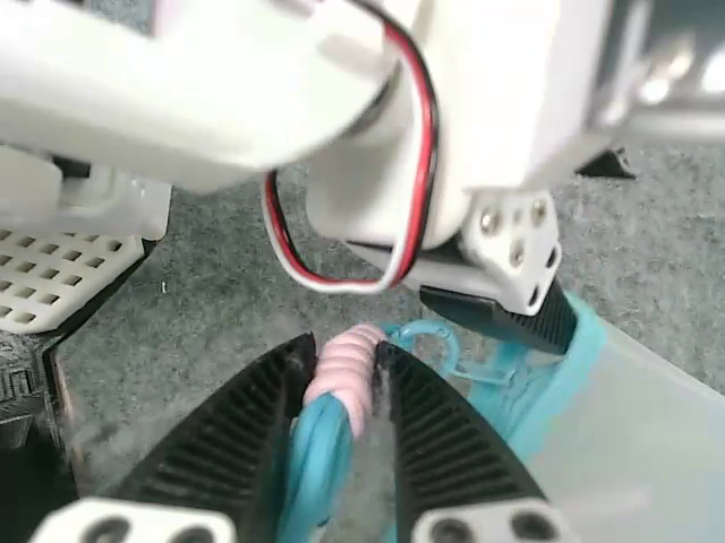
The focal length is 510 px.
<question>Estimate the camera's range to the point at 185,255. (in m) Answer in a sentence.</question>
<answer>The estimated depth of the point at 185,255 from the camera is 0.232 m.</answer>
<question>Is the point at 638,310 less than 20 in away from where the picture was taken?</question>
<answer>Yep</answer>
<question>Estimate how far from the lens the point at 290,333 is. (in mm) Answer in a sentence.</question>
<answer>The point at 290,333 appears at a camera distance of 236 mm.</answer>
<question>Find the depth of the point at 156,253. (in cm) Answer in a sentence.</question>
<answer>From where the picture was taken, the point at 156,253 is about 23.0 cm away.</answer>
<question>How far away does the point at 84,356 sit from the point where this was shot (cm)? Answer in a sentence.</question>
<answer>From the lens, the point at 84,356 is about 22.0 cm away.</answer>
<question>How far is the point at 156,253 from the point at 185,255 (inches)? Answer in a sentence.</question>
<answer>A straight line from the point at 156,253 to the point at 185,255 would be 0.5 in long.</answer>
